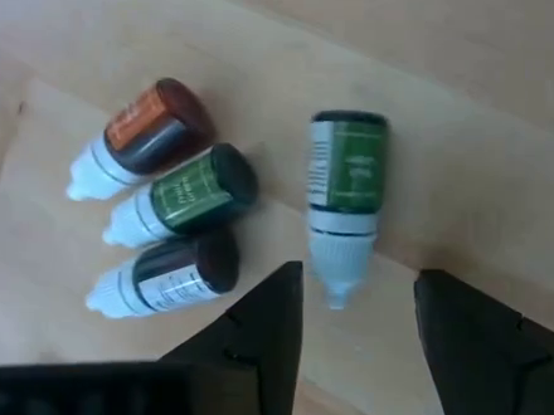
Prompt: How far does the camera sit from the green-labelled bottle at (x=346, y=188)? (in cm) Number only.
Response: 9.2

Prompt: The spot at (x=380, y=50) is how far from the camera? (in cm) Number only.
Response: 10.5

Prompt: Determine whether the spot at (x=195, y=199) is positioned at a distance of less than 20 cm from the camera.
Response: yes

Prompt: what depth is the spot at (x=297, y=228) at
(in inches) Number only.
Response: 4.6

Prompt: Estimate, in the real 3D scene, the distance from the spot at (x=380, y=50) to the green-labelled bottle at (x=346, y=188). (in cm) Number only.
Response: 4.0

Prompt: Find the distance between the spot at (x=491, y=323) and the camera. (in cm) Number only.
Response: 6.8

